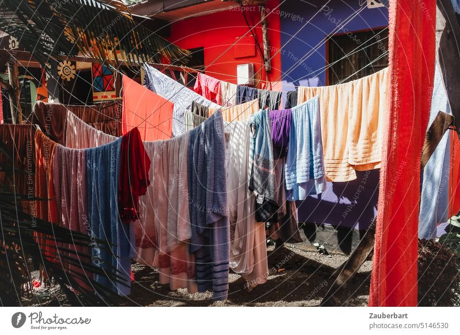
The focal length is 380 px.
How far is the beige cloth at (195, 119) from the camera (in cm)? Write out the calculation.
Endpoints: (184, 118), (206, 118)
Real size ~ 19.2 cm
Size in pixels = 206 - 184 = 22 px
Distance from the camera = focal length * real size / size in pixels = 380 * 19.2 / 22 = 331.6 cm
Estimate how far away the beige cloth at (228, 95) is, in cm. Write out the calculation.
Endpoints: (225, 81), (225, 107)
Real size ~ 25.4 cm
Size in pixels = 107 - 81 = 26 px
Distance from the camera = focal length * real size / size in pixels = 380 * 25.4 / 26 = 371.2 cm
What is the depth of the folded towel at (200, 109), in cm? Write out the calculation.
Endpoints: (191, 105), (208, 112)
Real size ~ 16.8 cm
Size in pixels = sqrt((208 - 191)**2 + (112 - 105)**2) = 18 px
Distance from the camera = focal length * real size / size in pixels = 380 * 16.8 / 18 = 354.7 cm
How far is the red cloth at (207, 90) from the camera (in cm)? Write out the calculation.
Endpoints: (194, 84), (221, 95)
Real size ~ 30.3 cm
Size in pixels = sqrt((221 - 194)**2 + (95 - 84)**2) = 29 px
Distance from the camera = focal length * real size / size in pixels = 380 * 30.3 / 29 = 397.0 cm
